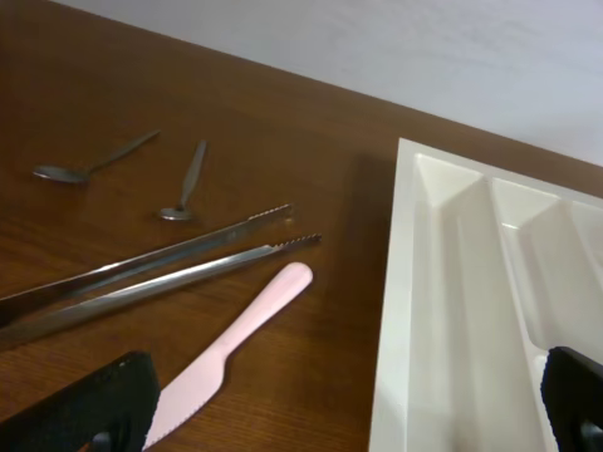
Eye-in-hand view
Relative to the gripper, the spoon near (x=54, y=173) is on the left.
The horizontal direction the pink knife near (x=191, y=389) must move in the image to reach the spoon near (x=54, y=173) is left.
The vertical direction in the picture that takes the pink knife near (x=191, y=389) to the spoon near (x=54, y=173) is up.
